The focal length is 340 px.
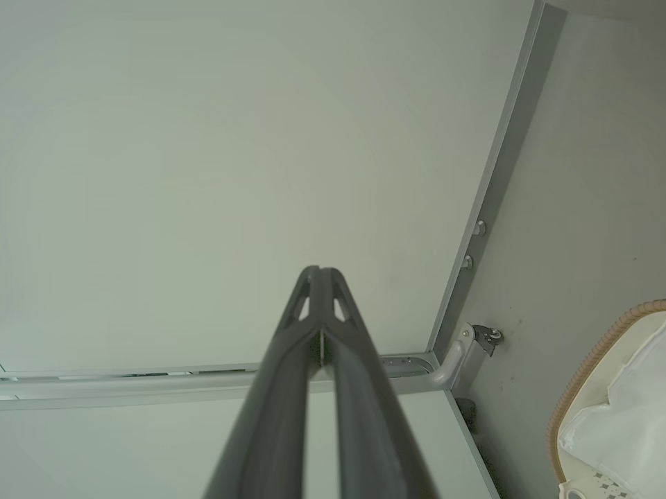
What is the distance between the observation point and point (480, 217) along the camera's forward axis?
84.4 centimetres

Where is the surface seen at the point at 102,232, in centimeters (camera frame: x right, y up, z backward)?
(-46.2, 3.4, -64.7)

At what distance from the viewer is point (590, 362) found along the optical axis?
1.297ft

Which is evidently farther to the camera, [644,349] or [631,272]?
[631,272]

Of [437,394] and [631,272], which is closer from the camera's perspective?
[631,272]

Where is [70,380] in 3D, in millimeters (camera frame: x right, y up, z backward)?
(-641, -322, -775)

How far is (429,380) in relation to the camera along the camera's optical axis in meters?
0.858

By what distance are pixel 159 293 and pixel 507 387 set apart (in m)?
0.803

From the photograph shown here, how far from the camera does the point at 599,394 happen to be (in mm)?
411

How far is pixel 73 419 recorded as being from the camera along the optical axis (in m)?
0.694

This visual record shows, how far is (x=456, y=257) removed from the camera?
0.818 m

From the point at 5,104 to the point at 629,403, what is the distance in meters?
0.974

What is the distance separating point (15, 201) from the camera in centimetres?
58.1

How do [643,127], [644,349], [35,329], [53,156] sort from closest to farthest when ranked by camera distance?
[644,349] < [643,127] < [53,156] < [35,329]

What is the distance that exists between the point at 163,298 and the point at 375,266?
0.498 m

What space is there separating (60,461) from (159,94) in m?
0.737

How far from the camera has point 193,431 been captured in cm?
71.5

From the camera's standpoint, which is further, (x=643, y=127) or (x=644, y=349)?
(x=643, y=127)

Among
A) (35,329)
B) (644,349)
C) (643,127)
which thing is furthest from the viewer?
(35,329)

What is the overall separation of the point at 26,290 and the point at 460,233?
3.184 ft

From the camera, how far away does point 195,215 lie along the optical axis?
665 mm

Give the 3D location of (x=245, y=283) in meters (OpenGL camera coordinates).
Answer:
(-0.203, -0.080, -0.777)

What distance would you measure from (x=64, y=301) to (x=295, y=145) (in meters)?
0.629
